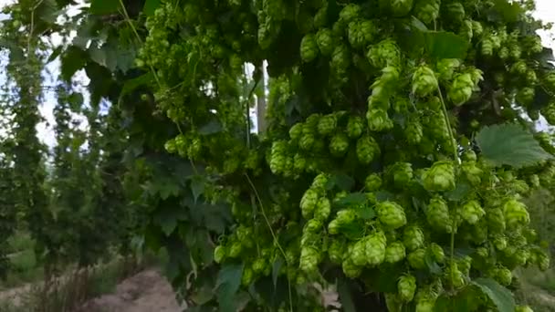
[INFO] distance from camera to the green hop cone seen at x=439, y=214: 1.021 m
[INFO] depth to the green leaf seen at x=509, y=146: 1.098 m
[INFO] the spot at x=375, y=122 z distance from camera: 1.026 m
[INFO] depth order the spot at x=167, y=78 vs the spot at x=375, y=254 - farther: the spot at x=167, y=78
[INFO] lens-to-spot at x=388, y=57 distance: 1.022 m
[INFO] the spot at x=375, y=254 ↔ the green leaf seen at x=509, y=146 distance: 0.230 m
